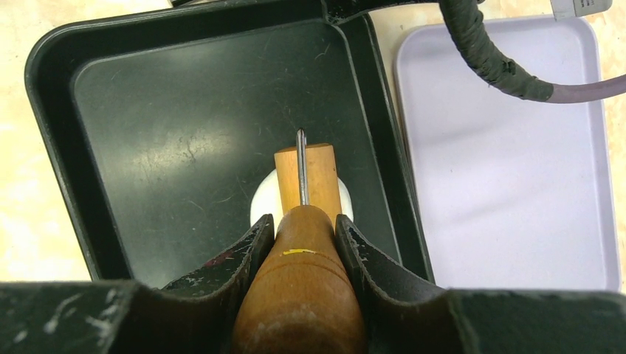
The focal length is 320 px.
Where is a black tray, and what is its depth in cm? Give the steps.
Position in the image: (175, 92)
Edges: (47, 148), (398, 137)
Span in pixels = √((398 - 47)² + (148 - 137)²) = 351 px
True span ≈ 24.4 cm
Depth = focal length × true span / span in pixels = 320 × 24.4 / 351 = 22.2 cm
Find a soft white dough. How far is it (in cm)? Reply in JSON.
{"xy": [266, 199], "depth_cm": 23.9}
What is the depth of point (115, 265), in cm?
22.6
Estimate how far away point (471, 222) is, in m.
0.301
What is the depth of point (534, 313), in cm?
3.3
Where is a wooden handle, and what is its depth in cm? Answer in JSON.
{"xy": [298, 316], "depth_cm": 6.2}
